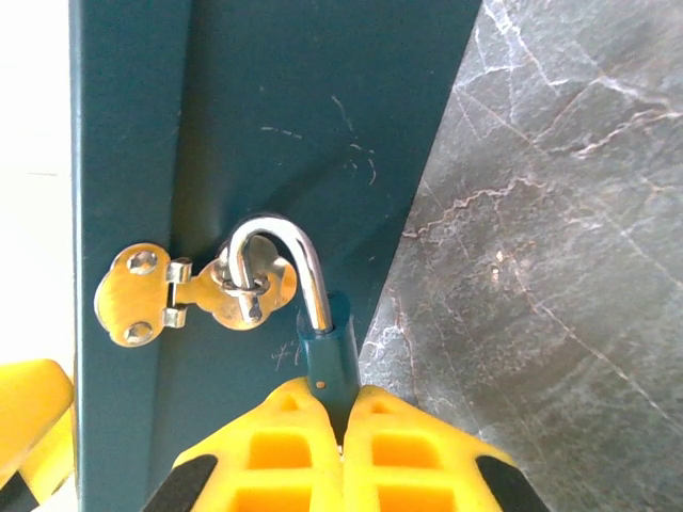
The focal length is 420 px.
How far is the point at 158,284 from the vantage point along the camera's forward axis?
80mm

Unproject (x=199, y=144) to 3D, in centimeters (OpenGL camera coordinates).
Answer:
(-2.6, 1.9, -7.4)

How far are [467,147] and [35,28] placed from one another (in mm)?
546

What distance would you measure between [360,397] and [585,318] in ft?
0.15

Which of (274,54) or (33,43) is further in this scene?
(33,43)

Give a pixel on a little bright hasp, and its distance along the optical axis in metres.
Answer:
(197,291), 0.085 metres

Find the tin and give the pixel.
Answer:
[279,106]

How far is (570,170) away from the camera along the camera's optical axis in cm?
7.5

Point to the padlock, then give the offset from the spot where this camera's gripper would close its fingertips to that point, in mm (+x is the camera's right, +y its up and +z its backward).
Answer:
(326,357), offset (-4, 15, 12)

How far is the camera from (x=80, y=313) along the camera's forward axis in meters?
0.08

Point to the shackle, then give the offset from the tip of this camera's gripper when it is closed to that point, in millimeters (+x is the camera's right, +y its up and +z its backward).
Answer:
(305, 268), offset (-8, 32, 16)

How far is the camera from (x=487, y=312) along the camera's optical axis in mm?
91

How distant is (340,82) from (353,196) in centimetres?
2.6

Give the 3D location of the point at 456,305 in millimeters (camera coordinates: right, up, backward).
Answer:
(26, -12, -98)

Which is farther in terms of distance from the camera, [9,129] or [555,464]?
[9,129]

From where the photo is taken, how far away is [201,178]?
0.252 feet

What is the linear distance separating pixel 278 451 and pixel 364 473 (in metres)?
0.02

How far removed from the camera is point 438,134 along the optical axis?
10.0 centimetres

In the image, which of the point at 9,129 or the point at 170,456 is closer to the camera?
the point at 170,456

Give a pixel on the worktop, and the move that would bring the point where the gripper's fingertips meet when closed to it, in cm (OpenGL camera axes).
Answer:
(555,268), offset (3.9, 3.2, 1.6)

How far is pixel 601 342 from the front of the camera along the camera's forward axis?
0.07m

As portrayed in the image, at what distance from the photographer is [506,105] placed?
0.279 ft
